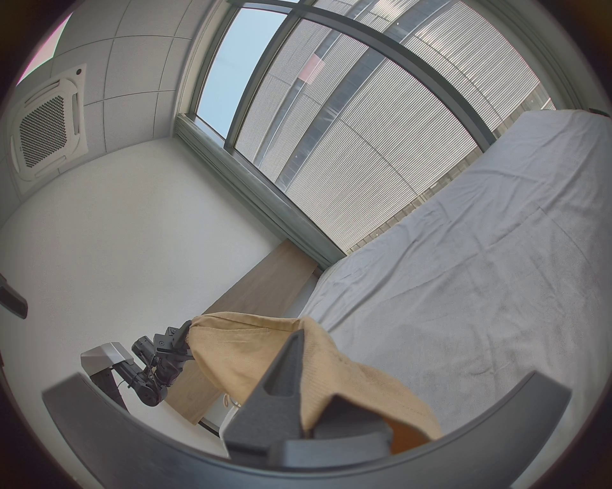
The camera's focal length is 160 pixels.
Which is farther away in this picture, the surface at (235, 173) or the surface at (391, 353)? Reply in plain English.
It would be the surface at (235, 173).

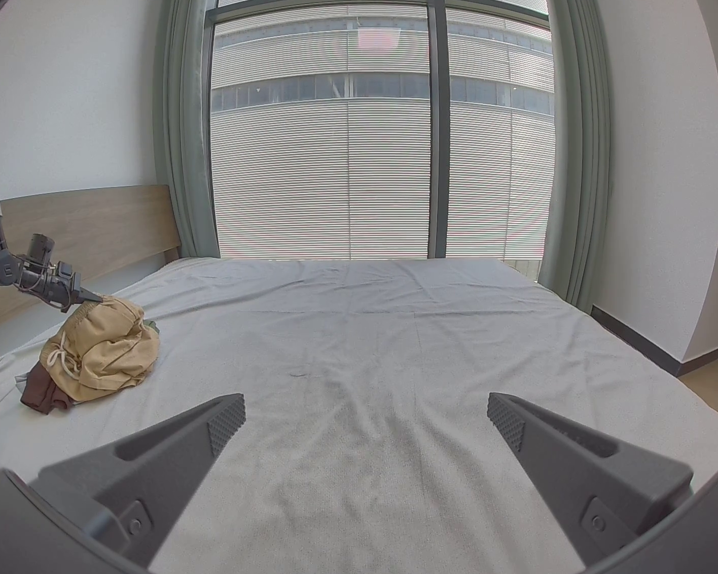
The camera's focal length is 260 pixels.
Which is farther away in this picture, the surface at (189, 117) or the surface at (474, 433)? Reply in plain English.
It would be the surface at (189, 117).

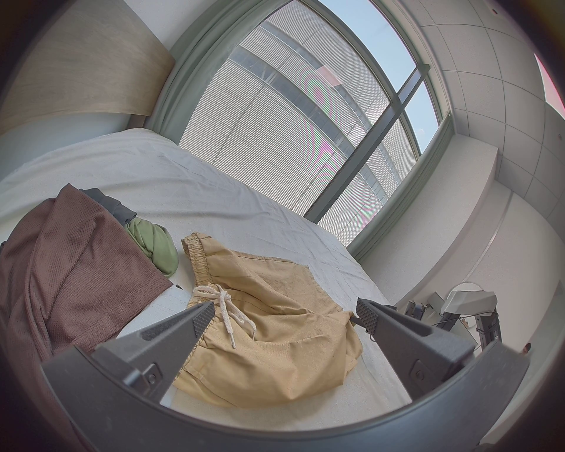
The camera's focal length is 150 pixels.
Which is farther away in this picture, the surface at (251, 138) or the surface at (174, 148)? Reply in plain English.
It would be the surface at (251, 138).

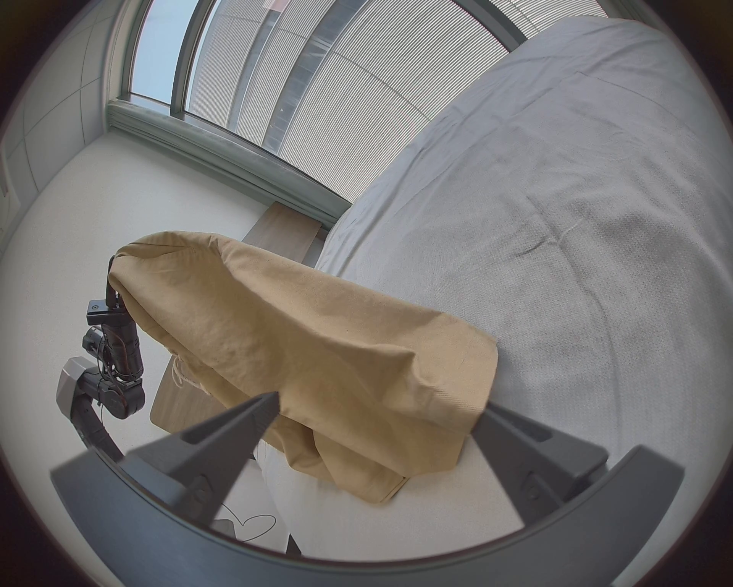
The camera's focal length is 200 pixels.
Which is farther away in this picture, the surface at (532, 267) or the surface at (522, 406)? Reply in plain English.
It would be the surface at (532, 267).

